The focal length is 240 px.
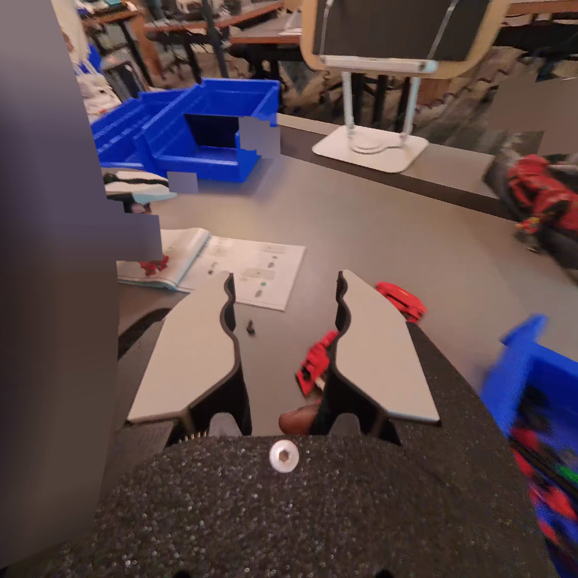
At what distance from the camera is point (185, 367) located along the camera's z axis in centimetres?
7.3

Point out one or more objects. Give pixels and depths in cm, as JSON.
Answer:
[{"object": "booklet", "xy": [243, 272], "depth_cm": 39.0}, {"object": "red car", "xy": [315, 359], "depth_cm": 27.0}]

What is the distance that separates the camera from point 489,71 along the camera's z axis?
8.339 feet

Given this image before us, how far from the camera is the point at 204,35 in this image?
2114 mm

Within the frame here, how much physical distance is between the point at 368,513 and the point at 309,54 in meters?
0.687

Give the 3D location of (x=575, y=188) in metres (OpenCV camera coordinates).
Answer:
(0.358, -0.125, 0.303)

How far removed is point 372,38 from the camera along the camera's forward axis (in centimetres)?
41.5

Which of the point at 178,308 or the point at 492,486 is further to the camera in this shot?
the point at 178,308

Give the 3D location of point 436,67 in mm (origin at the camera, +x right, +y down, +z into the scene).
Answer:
(235, -352, 386)

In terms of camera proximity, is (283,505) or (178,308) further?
(178,308)

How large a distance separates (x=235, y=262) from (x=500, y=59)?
419.4 cm

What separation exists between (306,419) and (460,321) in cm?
22.2

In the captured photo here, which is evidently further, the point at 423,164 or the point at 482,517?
the point at 423,164

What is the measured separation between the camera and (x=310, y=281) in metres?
0.364

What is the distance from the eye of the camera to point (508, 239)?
366 mm

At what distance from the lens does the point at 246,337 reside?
323 mm

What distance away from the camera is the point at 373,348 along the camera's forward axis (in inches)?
3.17

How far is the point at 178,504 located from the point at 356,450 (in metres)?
0.035
